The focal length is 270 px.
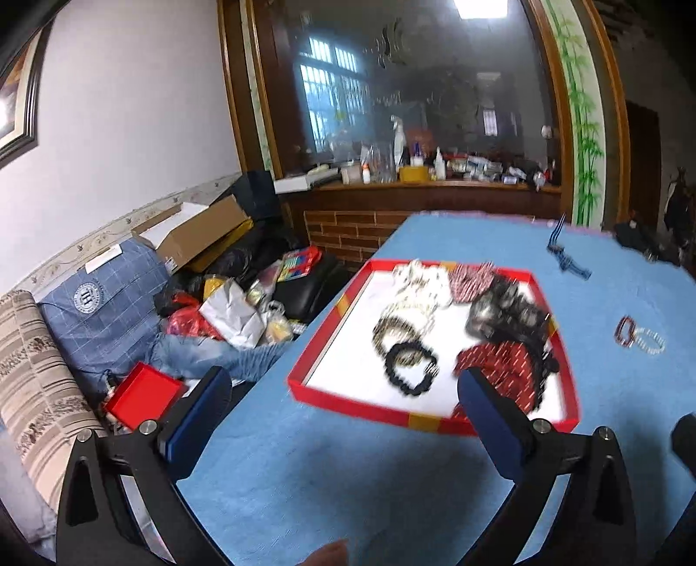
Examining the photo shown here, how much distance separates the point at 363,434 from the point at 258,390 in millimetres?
128

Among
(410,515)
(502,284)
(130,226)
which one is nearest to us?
(410,515)

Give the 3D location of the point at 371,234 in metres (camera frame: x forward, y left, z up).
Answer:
(1.057, -0.103, 0.229)

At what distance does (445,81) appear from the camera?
74.4 cm

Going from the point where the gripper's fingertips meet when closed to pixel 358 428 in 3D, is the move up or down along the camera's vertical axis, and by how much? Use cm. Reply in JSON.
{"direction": "down", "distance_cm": 8.4}

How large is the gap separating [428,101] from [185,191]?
1.296 metres

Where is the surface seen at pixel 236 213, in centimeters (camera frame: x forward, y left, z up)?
(98.1, 43.7, 31.5)

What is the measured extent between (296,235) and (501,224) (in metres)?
0.976

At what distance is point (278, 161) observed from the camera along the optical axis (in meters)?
1.159

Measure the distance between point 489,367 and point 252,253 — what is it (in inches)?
37.58

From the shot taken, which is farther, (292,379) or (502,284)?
(502,284)

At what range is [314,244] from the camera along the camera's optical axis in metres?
1.278

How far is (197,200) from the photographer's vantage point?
129.4 cm

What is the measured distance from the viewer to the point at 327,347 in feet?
0.986

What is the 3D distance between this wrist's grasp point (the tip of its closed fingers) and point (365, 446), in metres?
0.115

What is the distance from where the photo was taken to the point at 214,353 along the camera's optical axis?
0.738 metres

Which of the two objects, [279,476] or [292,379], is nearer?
[279,476]

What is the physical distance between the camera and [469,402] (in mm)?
94

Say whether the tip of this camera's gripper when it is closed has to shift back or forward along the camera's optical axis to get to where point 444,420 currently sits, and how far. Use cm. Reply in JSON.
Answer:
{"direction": "forward", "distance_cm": 4.9}

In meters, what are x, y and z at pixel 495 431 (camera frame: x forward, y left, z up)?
(0.070, -0.050, -0.047)

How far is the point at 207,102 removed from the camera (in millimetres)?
1097

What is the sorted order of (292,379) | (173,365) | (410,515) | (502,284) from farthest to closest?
(173,365) > (502,284) > (292,379) > (410,515)

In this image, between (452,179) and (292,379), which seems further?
(452,179)

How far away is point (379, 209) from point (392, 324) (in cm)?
76.3

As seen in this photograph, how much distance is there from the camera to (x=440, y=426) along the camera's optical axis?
18.5 centimetres

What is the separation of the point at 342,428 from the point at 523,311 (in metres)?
0.220

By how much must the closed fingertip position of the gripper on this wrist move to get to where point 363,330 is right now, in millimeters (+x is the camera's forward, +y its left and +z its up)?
(190, -21, -12)
